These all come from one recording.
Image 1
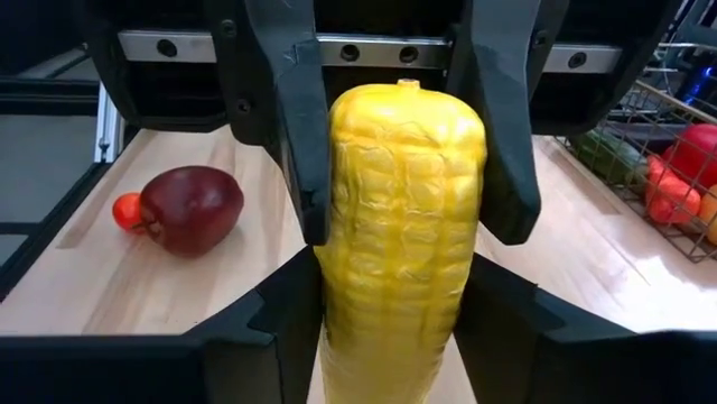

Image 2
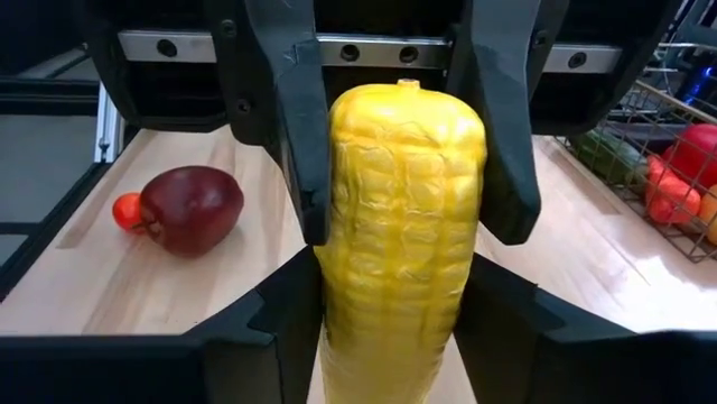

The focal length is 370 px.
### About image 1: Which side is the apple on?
left

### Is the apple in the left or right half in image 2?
left

